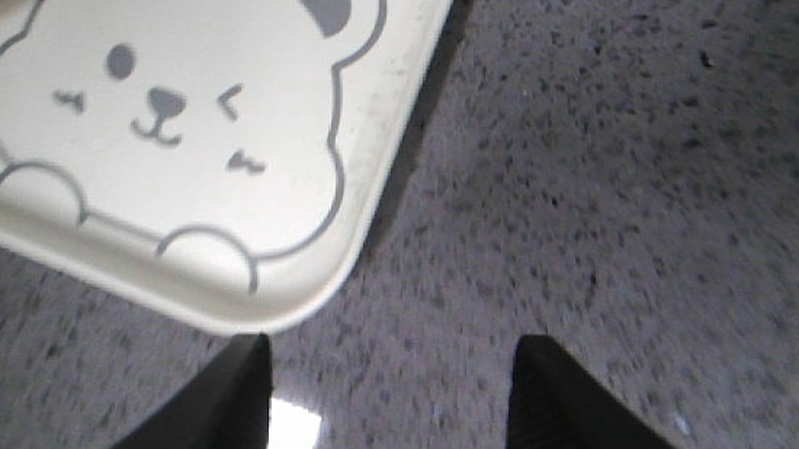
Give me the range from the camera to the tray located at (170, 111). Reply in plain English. Along the camera's viewing axis, the tray located at (170, 111) is 8.1 inches out.
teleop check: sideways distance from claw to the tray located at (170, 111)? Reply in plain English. The lateral move that lines the hand up with the tray located at (170, 111) is 2.5 inches left.
